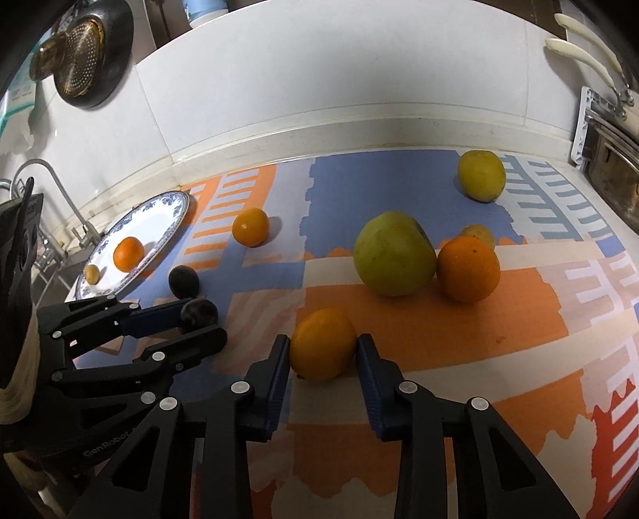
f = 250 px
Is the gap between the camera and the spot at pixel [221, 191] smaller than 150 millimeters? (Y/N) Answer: N
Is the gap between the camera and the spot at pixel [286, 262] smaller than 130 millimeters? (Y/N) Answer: N
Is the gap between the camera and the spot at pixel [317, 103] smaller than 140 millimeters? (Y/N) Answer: N
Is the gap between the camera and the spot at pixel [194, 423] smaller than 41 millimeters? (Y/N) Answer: N
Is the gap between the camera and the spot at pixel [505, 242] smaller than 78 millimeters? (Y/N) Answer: N
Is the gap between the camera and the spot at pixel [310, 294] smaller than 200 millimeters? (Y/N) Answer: Y
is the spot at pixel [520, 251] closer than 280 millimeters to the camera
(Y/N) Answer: Y
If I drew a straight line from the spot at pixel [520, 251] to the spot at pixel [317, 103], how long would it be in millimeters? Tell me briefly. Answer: The distance from the spot at pixel [520, 251] to the spot at pixel [317, 103] is 292 millimeters.
